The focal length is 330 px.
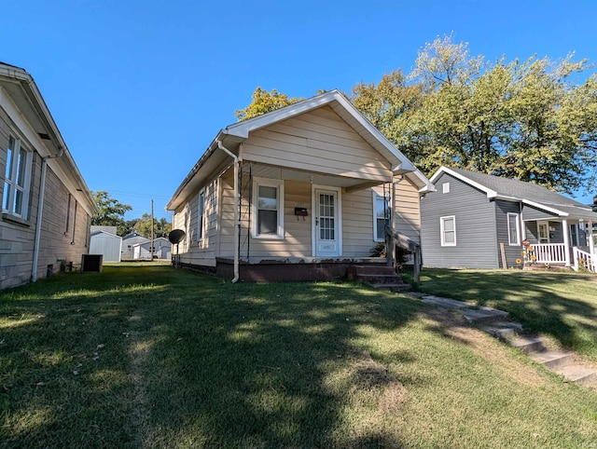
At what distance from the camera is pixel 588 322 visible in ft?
16.5

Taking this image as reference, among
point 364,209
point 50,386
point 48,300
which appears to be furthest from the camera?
point 364,209

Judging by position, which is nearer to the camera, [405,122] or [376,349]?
[376,349]

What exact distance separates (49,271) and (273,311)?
745cm

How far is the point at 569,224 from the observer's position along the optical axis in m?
18.2

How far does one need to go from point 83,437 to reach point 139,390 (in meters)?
0.43

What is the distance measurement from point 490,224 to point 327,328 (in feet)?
48.6

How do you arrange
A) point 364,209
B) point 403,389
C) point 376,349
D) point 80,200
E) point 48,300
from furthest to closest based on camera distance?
point 80,200 → point 364,209 → point 48,300 → point 376,349 → point 403,389

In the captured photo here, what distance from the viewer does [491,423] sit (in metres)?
2.40

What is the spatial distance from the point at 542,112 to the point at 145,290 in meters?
26.8

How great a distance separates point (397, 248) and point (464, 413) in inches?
322

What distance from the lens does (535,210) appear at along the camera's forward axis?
1581 centimetres

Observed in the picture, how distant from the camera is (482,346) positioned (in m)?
3.82

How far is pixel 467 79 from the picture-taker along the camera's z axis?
25359 mm

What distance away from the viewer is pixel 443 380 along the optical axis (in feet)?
9.36

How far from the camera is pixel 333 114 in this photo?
8.14m

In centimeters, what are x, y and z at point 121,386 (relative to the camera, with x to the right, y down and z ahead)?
(-119, 109, 221)

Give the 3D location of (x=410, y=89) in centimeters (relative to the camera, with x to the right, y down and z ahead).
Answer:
(967, -1160, 2819)

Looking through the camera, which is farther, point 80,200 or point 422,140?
point 422,140

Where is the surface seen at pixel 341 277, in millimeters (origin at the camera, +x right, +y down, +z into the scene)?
(1007, 1224, 7609)

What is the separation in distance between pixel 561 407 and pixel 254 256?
6361mm

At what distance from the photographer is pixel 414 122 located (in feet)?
81.0

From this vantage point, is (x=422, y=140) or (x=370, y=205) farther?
(x=422, y=140)
